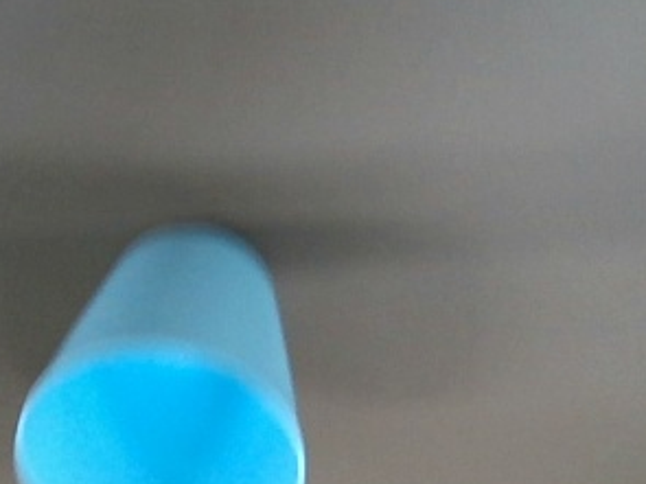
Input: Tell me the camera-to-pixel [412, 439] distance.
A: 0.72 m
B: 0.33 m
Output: B: 0.33 m
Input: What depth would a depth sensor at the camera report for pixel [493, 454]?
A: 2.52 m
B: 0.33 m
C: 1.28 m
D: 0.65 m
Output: B: 0.33 m
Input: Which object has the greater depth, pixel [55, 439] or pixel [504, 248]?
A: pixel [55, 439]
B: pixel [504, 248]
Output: B: pixel [504, 248]
